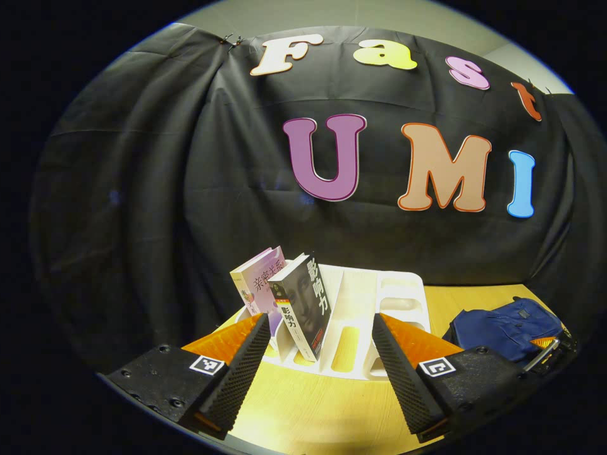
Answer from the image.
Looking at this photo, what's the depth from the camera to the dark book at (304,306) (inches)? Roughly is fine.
14 in or so.
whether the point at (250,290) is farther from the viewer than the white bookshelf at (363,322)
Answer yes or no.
No.
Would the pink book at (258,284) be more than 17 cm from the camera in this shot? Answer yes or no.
Yes.
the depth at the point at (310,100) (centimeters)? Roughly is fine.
Its depth is about 52 cm.
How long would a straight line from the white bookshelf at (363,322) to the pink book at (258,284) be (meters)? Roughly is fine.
Approximately 0.32 m.
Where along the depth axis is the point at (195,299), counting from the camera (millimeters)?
Its depth is about 678 mm.
